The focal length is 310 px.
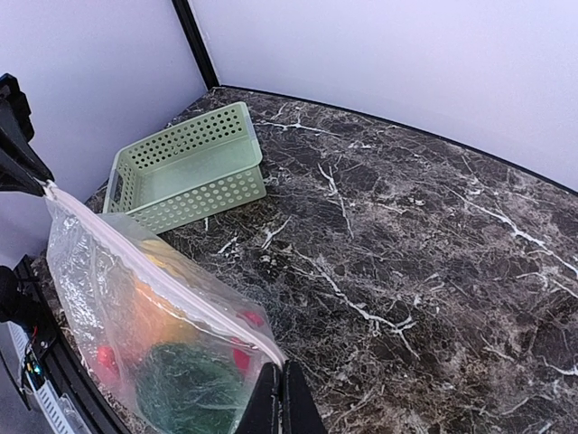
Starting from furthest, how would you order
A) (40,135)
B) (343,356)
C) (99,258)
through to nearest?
(40,135)
(343,356)
(99,258)

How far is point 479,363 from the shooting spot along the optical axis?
0.297m

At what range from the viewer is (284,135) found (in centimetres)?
62.4

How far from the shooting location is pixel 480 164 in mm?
476

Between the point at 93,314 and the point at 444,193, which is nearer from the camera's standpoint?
the point at 93,314

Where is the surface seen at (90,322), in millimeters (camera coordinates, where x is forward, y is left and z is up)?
(150, 110, -61)

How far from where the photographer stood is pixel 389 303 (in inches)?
14.78

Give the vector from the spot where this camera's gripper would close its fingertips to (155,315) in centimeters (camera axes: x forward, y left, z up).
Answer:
(3.8, 5.9, 0.7)

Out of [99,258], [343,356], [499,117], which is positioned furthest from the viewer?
[499,117]

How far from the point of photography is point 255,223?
0.501m

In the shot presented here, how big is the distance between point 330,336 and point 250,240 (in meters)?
0.197

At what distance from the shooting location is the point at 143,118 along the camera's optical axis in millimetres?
757

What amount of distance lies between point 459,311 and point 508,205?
0.213 metres

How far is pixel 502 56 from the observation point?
0.362 metres

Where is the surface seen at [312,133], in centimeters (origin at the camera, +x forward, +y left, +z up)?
(61.0, -6.4, 17.1)

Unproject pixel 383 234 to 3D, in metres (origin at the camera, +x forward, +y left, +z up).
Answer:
(0.438, -0.151, -0.025)

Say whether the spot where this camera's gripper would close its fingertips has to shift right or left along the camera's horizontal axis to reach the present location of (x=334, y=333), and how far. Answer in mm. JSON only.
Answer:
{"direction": "right", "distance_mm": 68}

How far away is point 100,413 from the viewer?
34.3 centimetres

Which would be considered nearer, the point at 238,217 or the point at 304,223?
the point at 304,223

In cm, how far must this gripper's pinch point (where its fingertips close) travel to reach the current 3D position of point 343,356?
29.0

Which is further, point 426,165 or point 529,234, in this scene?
point 426,165

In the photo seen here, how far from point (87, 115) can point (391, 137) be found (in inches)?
27.23

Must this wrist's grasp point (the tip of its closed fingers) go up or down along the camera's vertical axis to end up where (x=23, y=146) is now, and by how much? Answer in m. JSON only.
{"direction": "up", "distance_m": 0.104}

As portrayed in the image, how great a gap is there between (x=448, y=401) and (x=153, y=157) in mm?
679

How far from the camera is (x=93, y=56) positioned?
57.2 cm

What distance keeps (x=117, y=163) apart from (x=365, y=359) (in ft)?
1.864

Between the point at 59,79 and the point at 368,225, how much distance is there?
0.716 meters
